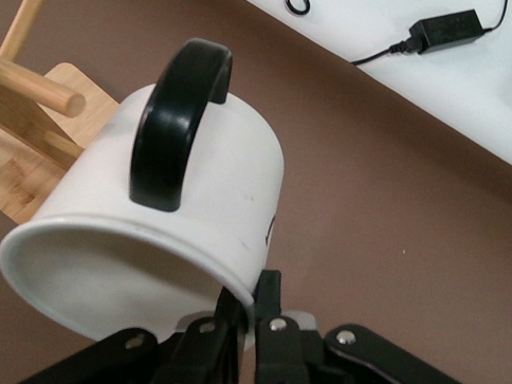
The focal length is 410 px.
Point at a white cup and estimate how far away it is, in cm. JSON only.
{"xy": [105, 262], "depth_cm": 18.2}
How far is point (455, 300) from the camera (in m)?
0.53
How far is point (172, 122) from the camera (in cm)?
11.4
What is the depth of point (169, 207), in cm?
12.4
